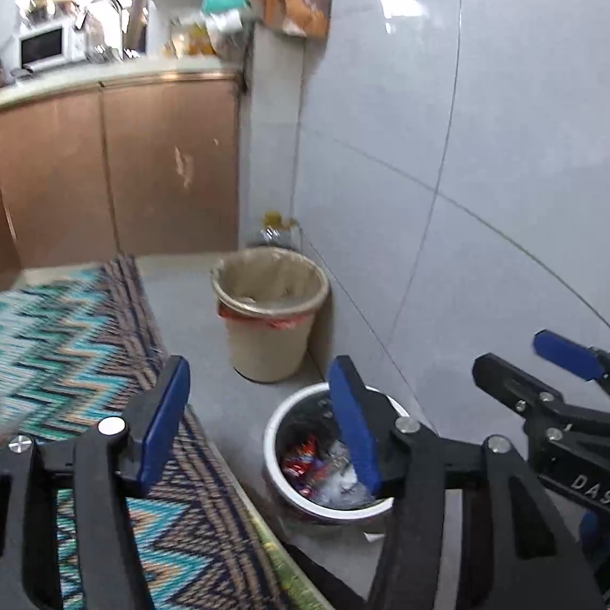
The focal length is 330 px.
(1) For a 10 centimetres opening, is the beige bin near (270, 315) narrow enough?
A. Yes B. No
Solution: B
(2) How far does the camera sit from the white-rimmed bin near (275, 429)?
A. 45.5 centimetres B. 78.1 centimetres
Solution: A
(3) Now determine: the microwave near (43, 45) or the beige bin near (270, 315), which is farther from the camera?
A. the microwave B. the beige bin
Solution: A
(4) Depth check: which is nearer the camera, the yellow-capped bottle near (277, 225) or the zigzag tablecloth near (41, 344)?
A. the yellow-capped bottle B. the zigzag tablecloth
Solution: B
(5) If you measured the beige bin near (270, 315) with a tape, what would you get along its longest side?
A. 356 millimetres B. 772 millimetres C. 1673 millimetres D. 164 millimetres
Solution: A
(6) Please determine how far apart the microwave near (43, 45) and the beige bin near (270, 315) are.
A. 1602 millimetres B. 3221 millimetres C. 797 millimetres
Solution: A
